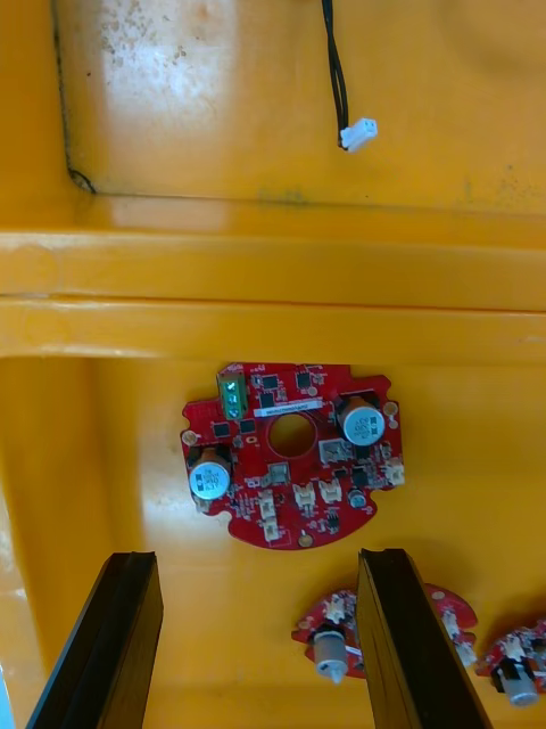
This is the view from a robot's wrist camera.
Depth estimate for pixel [433, 368], please. [millimeters] Just the number.
186
How far into the scene is the round red circuit board located at [289, 456], counting from the camera in millimeters? Just the number.
193
If I'm looking through this camera, how far away is pixel [330, 269] in millimeters? Just the number.
105
If I'm looking through this camera, how far away is pixel [441, 559] in millimeters? Just the number.
227
What depth does the camera see pixel [249, 39] at in millimeters? Just the number.
141
Estimate how far from the lens pixel [80, 386] is. [millimeters] Just the number.
171
Determine whether pixel [473, 161] is located at a distance greater than 100 millimeters from the camera. Reply YES or NO.
YES
Tell me how far it is between pixel [330, 269] and the round red circuit board located at [289, 456]. [millimeters] Just the number.
109
